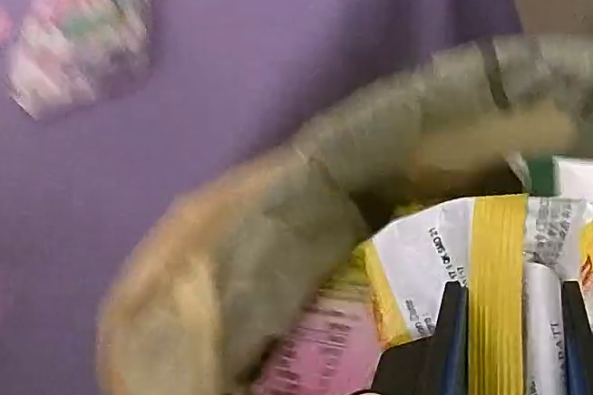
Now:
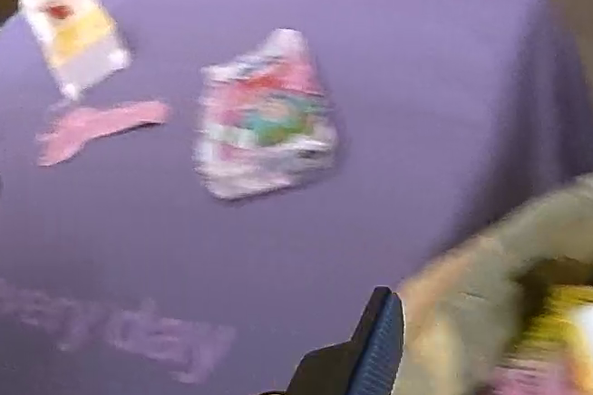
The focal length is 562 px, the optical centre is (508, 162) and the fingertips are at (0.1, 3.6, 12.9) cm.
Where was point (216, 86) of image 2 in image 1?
out of view
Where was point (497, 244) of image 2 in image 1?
[315, 147]
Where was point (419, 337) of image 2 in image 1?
[178, 275]
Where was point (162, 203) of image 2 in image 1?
out of view
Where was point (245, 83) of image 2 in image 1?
out of view
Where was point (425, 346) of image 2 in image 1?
[186, 288]
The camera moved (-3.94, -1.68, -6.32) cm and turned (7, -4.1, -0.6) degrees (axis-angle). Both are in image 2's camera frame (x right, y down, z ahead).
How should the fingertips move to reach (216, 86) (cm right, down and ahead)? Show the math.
In image 1: out of view, so can't triangulate
Depth ≈ 27.6 cm
Right of the camera ≈ -16.0 cm
Down from the camera ≈ -4.2 cm
Offset = (right, down, depth) - fingertips = (-16.0, -4.2, 27.6) - (0.1, 3.6, 12.9) = (-16.1, -7.8, 14.7) cm
Between the fingers? no
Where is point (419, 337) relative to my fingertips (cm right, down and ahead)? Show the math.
In image 1: (178, 275)
Lens distortion: too large to triangulate
Depth ≈ 17.9 cm
Right of the camera ≈ -3.0 cm
Down from the camera ≈ 5.8 cm
Offset = (right, down, depth) - fingertips = (-3.0, 5.8, 17.9) - (0.1, 3.6, 12.9) = (-3.1, 2.2, 5.0) cm
Between the fingers? no
